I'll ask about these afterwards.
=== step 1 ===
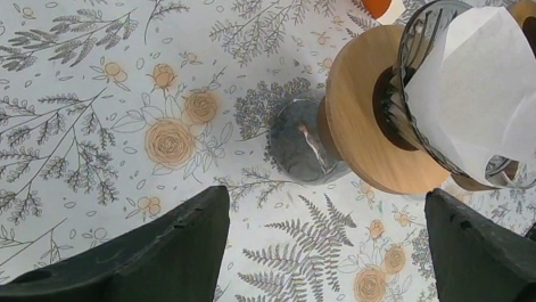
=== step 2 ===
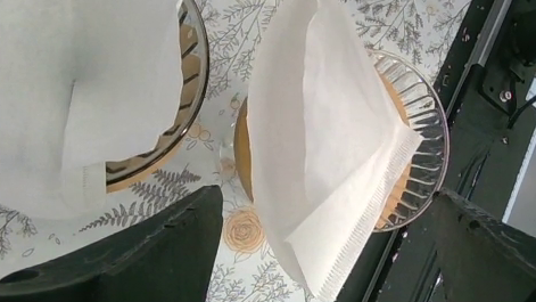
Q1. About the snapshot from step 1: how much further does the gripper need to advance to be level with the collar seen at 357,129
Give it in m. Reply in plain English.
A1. About 0.113m, forward only.

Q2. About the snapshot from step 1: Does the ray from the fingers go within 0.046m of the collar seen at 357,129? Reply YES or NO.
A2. NO

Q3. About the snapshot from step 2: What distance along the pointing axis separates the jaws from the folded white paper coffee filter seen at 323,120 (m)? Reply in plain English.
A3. The folded white paper coffee filter seen at 323,120: 0.044m.

